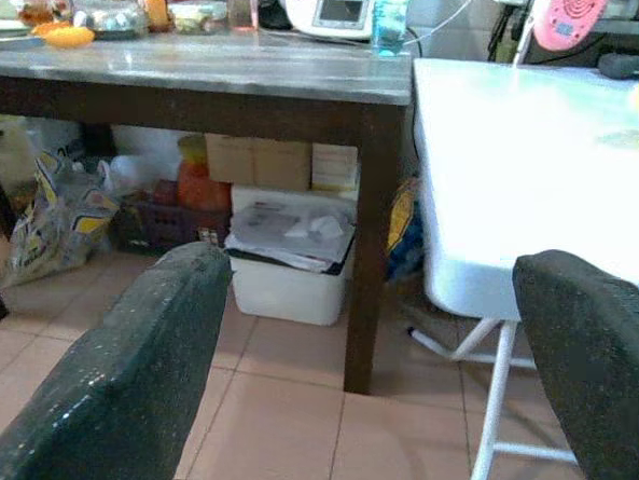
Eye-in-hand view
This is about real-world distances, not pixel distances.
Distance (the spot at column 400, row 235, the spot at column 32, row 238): 100 cm
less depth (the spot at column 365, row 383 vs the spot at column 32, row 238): the spot at column 365, row 383
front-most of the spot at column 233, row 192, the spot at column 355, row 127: the spot at column 355, row 127
